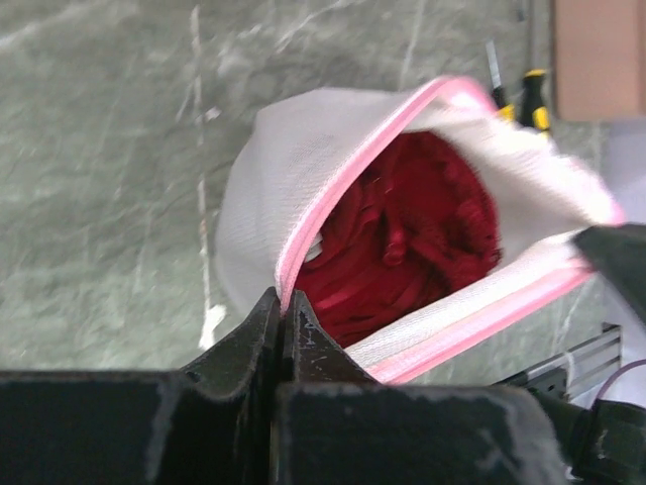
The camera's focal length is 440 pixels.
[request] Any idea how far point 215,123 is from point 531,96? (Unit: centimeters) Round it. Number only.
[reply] 36
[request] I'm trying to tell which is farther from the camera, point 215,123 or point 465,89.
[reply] point 215,123
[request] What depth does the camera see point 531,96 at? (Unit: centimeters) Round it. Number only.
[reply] 47
